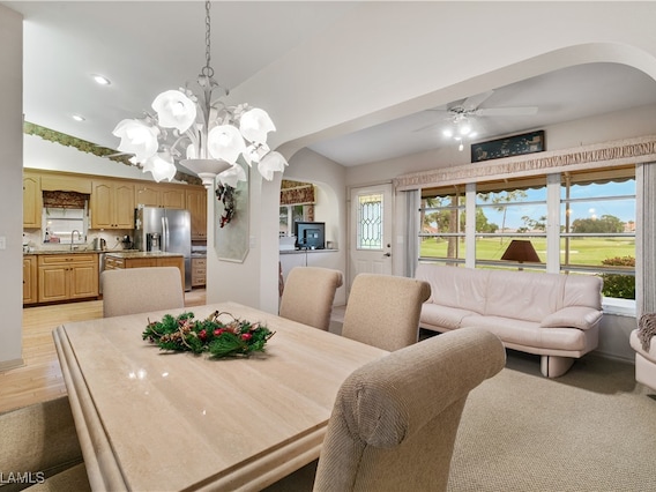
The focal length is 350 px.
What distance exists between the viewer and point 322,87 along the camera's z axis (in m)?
3.15

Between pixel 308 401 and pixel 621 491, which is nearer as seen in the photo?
pixel 308 401

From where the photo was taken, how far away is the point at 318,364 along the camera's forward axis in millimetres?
1306

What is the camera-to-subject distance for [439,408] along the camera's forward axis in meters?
0.56

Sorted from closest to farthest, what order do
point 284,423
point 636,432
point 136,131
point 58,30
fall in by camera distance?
point 284,423 < point 136,131 < point 636,432 < point 58,30

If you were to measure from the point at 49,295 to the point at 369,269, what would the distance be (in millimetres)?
5058

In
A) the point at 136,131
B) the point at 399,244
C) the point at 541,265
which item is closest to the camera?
the point at 136,131

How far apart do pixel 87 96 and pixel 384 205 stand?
4232mm

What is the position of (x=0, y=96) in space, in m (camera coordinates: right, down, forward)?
(-2.63, -1.20, 2.90)

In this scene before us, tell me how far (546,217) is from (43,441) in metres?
4.59

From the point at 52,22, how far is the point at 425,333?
4.90 m

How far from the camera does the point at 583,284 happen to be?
3372mm

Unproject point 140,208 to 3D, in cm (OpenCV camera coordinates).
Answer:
(-354, -71, 674)

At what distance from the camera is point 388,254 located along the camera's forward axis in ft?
17.9

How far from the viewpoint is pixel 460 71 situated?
83.4 inches

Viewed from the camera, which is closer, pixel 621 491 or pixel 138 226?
pixel 621 491

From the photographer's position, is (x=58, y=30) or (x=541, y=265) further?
(x=541, y=265)

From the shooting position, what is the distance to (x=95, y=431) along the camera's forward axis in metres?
0.85

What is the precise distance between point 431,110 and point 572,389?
2737mm

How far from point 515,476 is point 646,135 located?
10.6 feet

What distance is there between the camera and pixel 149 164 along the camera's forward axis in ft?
6.02

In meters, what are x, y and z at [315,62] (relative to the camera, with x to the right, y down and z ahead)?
(-0.11, -1.66, 3.22)

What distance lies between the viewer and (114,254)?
18.9 ft
